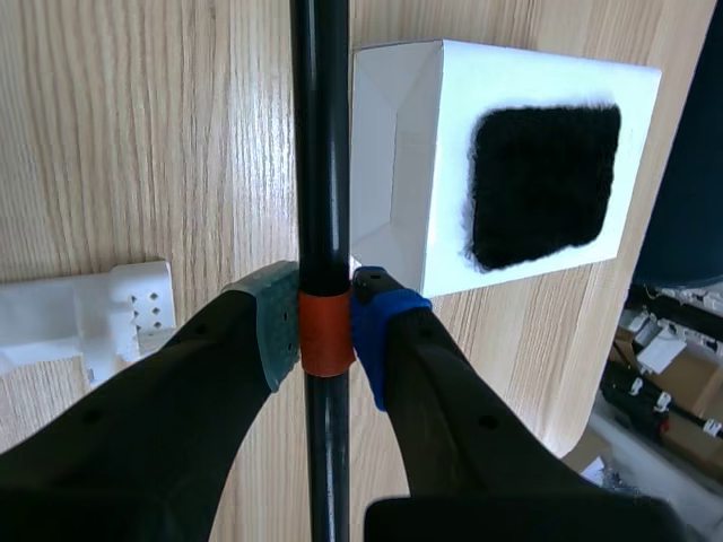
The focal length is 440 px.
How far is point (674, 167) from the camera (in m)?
0.411
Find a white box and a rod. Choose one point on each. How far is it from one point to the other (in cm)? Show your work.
White box: pixel (423, 93), depth ≈ 18.7 cm
Rod: pixel (320, 22), depth ≈ 9.3 cm
Offset across the image ≈ 4.0 cm
Depth offset = 18.7 - 9.3 = 9.4 cm
Distance = √(offset across the image² + depth offset²) = √(4.0² + 9.4²) = 10.2 cm
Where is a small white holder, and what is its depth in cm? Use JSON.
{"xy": [111, 318], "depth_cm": 19.2}
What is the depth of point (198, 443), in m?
0.075
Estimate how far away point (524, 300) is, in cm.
37.8
